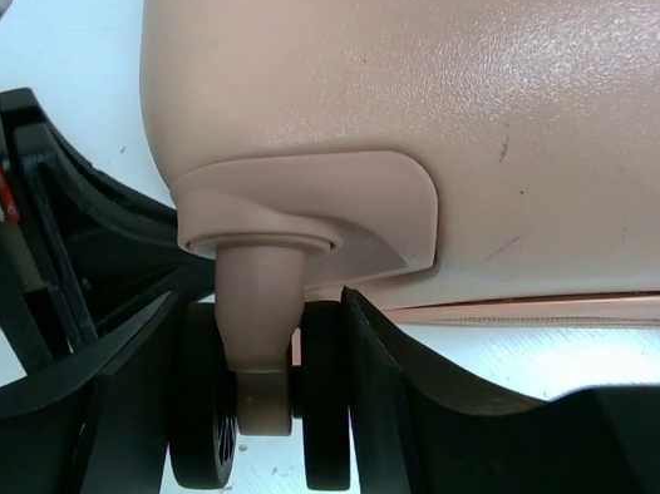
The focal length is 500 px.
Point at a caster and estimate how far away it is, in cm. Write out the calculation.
Location: (206, 429)
Edges: (203, 305), (203, 489)
Size in pixels = 489 - 305 = 184 px
Real size ≈ 5.0 cm
Depth = focal length * real size / size in pixels = 500 * 5.0 / 184 = 13.6 cm
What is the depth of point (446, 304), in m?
0.177
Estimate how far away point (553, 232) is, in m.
0.119
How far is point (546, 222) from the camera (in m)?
0.117
